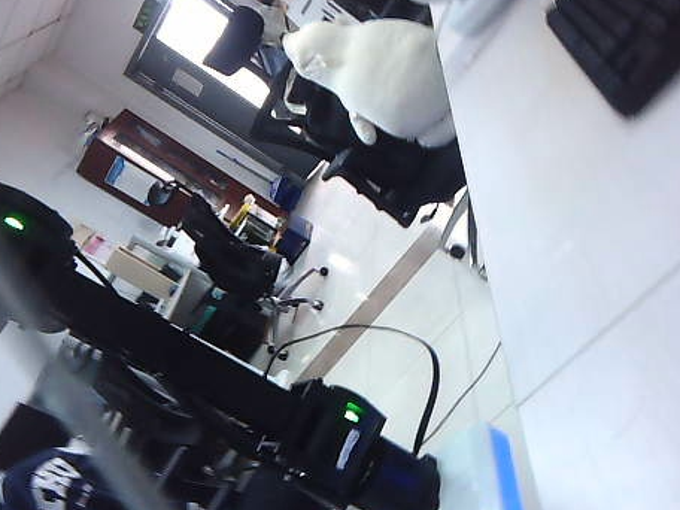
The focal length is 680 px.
camera proximity point x=415, y=281 vs point x=246, y=288 ... point x=415, y=281
distance between point x=415, y=281 and point x=246, y=288 ... 4.9 feet
depth of point x=427, y=355 ... 8.3 feet
point x=446, y=383 / point x=100, y=316 distance ... 6.2 feet
point x=671, y=97 ↔ point x=373, y=375 distance ... 7.8 feet
point x=373, y=375 depth estimate ... 9.4 feet
point x=671, y=97-to-point x=446, y=383 depth gap ... 5.5 feet
sensor-to-point x=100, y=316 distance ... 1.5 feet
